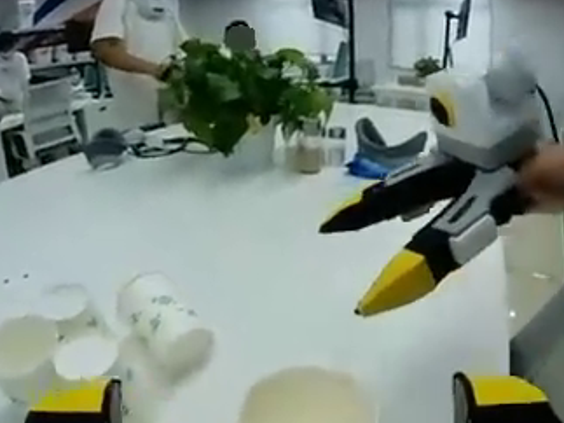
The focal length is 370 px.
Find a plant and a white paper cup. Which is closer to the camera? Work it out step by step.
Plant: at (224, 93), depth ≈ 71.8 cm
White paper cup: at (149, 305), depth ≈ 31.1 cm
Compare the depths: 31.1 < 71.8
Closer: white paper cup
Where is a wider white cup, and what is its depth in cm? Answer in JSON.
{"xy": [308, 418], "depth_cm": 18.1}
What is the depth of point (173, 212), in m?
0.65
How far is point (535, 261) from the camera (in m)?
1.94
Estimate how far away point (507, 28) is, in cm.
438.3
